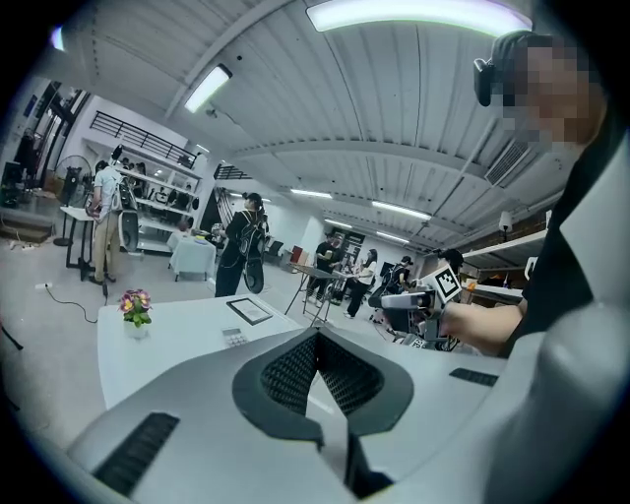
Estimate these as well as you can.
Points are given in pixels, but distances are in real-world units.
Query: Distance between pixel <293, 178> and pixel <381, 230> please
Tell me briefly.
Result: Roughly 3.17 m.
Query: Tell me the distance between the camera and pixel <366, 136>. Tell me briefly.
Result: Somewhere near 1.72 m.
Query: Pixel <180, 303> or pixel <341, 165>: which one is nearer the camera? Tell me briefly.
Result: Looks like pixel <180, 303>.
